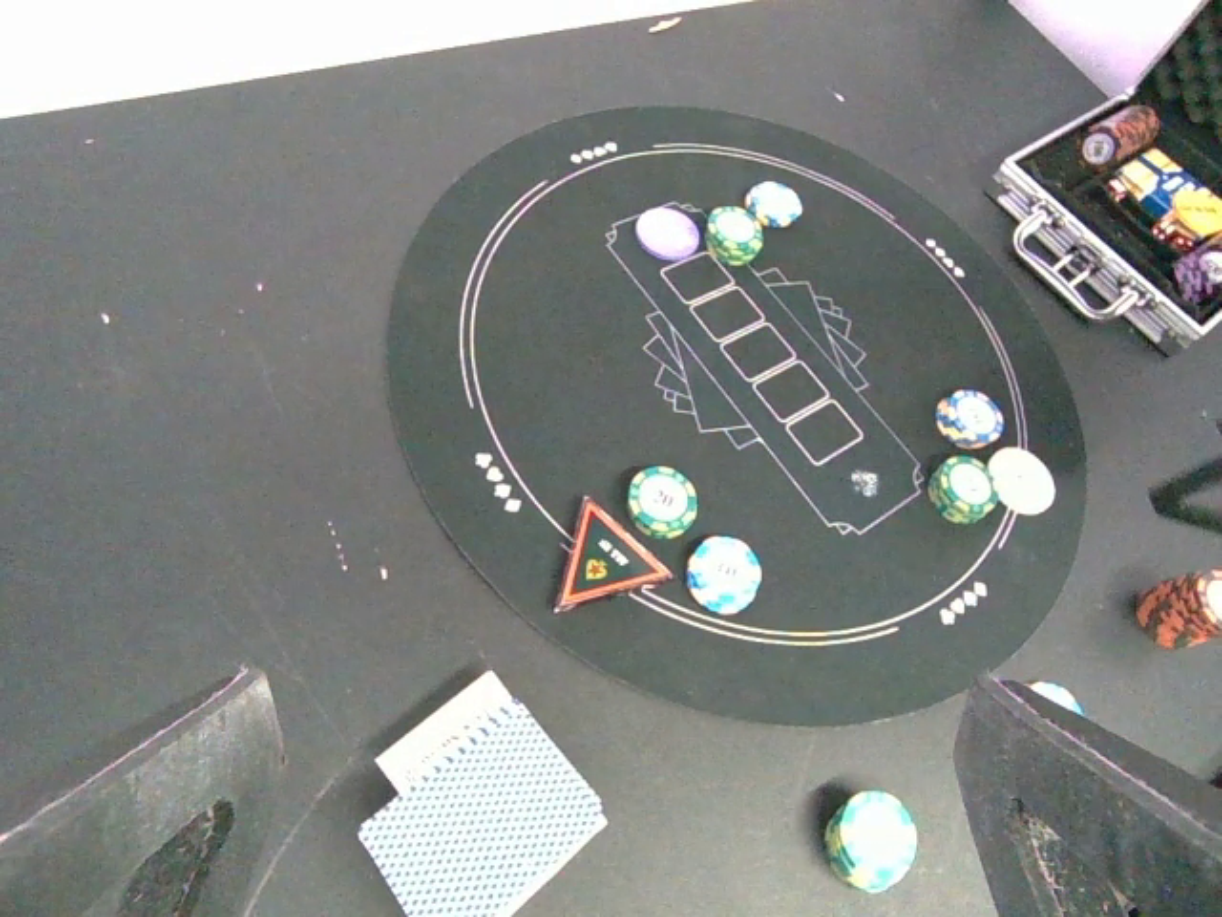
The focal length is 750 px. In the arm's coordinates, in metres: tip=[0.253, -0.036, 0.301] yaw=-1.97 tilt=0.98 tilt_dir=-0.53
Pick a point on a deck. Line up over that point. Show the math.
Deck: at (484, 799)
Where the gripper would land: (506, 837)
Error right in the picture ≈ -0.011 m
Error up in the picture ≈ 0.015 m
Picture right, in the arm's axes = (cos(yaw), sin(yaw)) = (cos(-1.97), sin(-1.97)) = (-0.389, -0.921)
Picture up, in the arm's axes = (-sin(yaw), cos(yaw)) = (0.921, -0.389)
Move = error right × picture right + error up × picture up = -0.011 × (-0.389, -0.921) + 0.015 × (0.921, -0.389) = (0.018, 0.004) m
Target = tip + move = (0.253, -0.036) + (0.018, 0.004) = (0.271, -0.032) m
Length of the move = √(0.018² + 0.004²) = 0.018 m
Lined up to begin with (within 0.02 m)? 0.018 < 0.02, so yes
